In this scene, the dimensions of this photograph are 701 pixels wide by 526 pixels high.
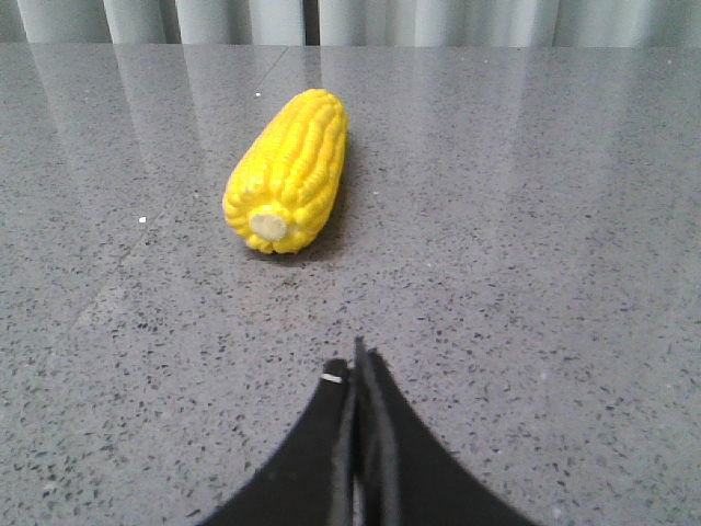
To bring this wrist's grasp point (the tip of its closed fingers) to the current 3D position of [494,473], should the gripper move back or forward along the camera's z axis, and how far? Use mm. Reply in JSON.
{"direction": "forward", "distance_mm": 47}

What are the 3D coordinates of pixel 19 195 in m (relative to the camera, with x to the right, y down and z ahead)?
(-0.195, -0.033, 0.324)

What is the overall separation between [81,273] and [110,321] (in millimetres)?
44

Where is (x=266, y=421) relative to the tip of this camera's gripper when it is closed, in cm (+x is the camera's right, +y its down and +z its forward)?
(-3.0, 2.5, 6.4)

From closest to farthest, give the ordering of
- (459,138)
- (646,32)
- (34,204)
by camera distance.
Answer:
(34,204) < (459,138) < (646,32)

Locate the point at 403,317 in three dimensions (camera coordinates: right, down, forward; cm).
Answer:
(2.4, 2.8, 22.5)

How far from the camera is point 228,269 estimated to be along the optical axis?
0.257 metres

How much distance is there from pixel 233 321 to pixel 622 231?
7.91 inches

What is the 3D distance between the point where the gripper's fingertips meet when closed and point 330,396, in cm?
2.4

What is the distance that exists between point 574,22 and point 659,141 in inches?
12.66

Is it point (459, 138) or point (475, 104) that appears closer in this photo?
point (459, 138)

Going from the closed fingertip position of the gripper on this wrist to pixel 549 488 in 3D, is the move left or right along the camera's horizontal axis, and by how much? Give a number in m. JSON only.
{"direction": "right", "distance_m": 0.056}

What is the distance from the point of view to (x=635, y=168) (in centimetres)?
34.6

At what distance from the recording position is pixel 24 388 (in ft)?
0.638

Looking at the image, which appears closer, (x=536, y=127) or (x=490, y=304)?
(x=490, y=304)

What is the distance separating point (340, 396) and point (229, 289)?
0.158m

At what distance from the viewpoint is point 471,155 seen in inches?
14.46

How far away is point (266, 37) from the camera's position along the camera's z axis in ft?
2.190

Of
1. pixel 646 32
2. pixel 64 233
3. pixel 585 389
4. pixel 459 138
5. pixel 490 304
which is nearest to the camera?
pixel 585 389

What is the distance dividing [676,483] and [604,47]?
0.595 meters

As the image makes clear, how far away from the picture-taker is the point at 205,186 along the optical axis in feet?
1.089

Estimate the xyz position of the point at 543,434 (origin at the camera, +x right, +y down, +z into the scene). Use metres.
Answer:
(0.063, 0.059, 0.175)

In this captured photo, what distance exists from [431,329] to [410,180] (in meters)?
0.141

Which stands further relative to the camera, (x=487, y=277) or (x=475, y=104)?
(x=475, y=104)

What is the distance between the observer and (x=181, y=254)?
267 mm

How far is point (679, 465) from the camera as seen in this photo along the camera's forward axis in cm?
16.5

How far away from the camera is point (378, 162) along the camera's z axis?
361 millimetres
